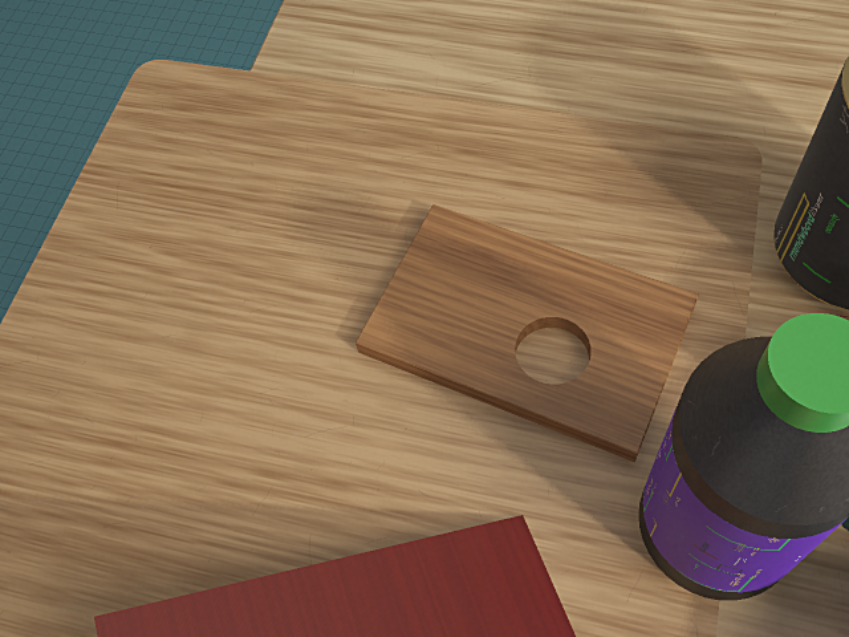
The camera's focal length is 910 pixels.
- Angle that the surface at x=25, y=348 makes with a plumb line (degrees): 90 deg
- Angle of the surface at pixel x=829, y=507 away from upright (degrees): 32 deg
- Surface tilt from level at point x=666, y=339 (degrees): 0 deg
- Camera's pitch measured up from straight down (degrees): 30 deg
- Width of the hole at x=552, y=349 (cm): 3.3 cm
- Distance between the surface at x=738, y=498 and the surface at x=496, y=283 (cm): 17.8 cm
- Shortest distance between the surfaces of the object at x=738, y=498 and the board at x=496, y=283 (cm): 0.9 cm
